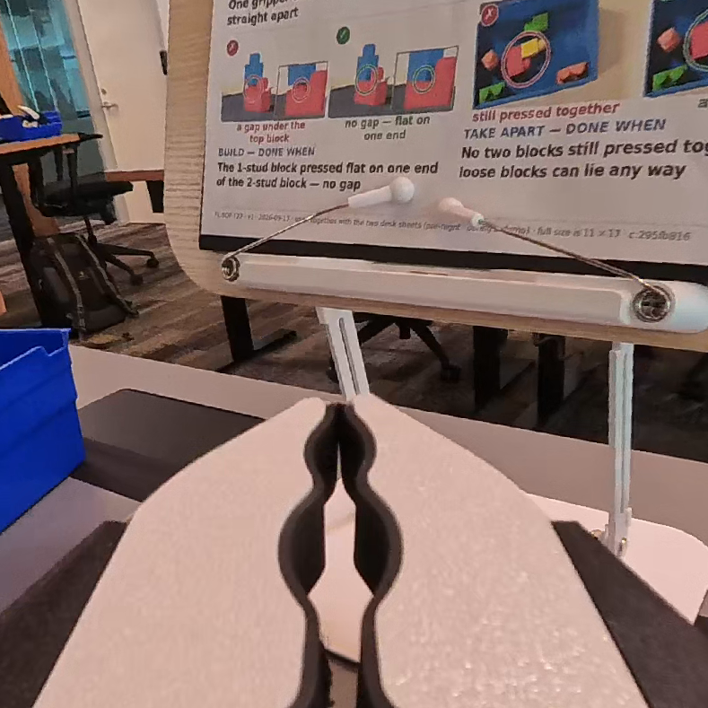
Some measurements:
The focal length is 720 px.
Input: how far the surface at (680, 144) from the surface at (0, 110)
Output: ~4423 millimeters
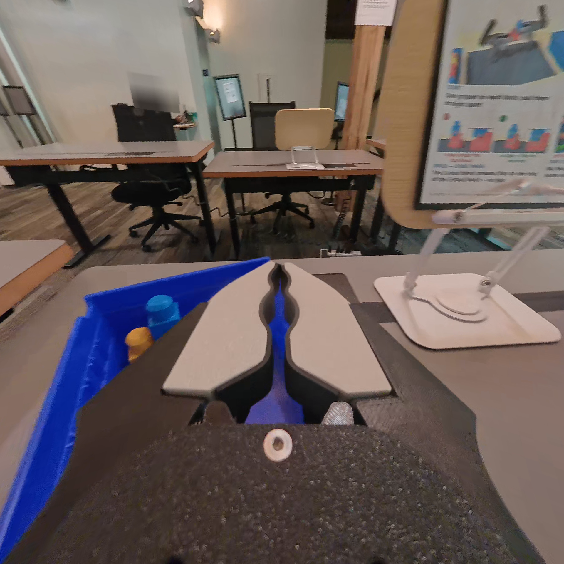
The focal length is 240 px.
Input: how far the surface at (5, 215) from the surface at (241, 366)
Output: ~4099 millimeters
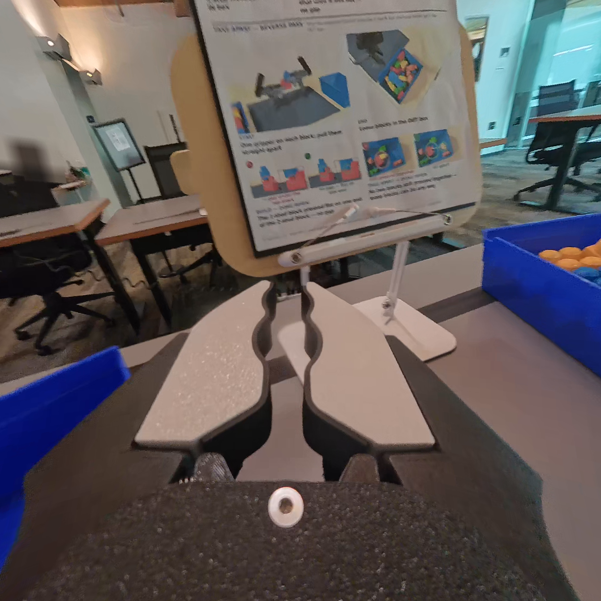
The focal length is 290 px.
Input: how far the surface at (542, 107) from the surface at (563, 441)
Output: ~3893 millimeters
